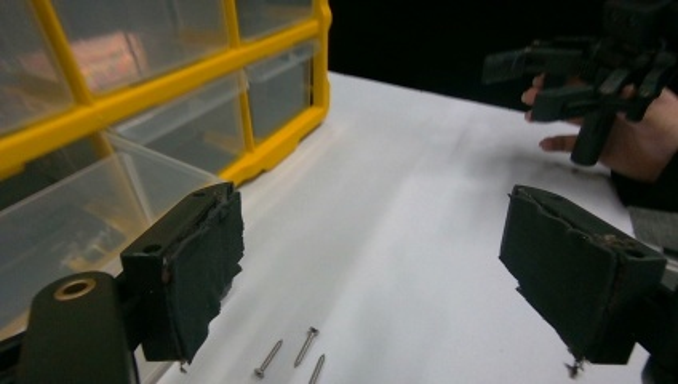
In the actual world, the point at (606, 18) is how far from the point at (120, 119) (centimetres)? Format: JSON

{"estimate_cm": 38.0}

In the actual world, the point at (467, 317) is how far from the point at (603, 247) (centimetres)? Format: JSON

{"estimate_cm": 18.3}

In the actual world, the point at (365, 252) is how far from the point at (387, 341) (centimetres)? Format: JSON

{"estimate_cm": 7.4}

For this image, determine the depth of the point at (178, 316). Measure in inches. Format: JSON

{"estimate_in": 2.6}

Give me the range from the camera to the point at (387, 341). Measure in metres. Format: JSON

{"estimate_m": 0.216}

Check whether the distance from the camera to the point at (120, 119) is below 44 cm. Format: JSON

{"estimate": true}

